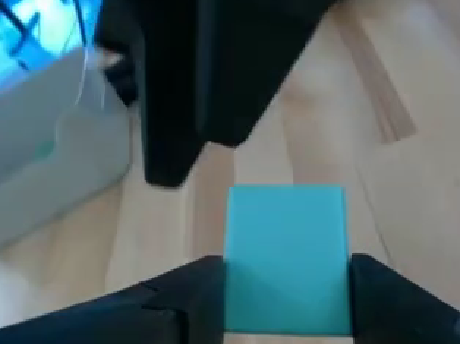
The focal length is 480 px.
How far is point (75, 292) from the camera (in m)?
0.361
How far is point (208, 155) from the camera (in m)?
0.392
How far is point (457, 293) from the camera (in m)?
0.226
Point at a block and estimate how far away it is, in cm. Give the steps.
Position in the image: (284, 230)
Opposite edges: (287, 186), (287, 334)
Apparent span = 334 − 186 = 148 px
True span ≈ 3.4 cm
Depth = focal length × true span / apparent span = 480 × 3.4 / 148 = 11.0 cm
